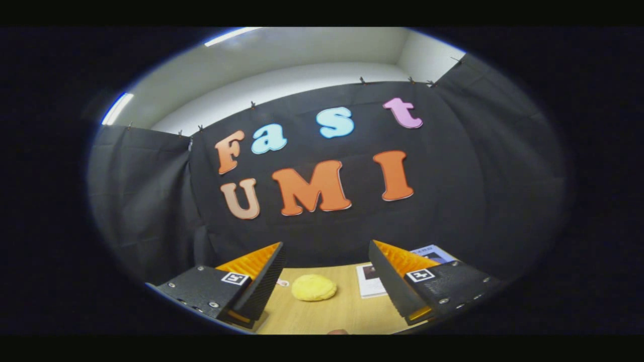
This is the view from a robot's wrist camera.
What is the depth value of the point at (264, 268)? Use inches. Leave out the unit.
3.7
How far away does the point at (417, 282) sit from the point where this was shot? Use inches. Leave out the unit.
2.3
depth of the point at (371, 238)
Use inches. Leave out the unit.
23.9
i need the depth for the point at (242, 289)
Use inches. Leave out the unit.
2.4
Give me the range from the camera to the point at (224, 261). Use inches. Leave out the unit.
30.7
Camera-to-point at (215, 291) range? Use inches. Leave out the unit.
2.0
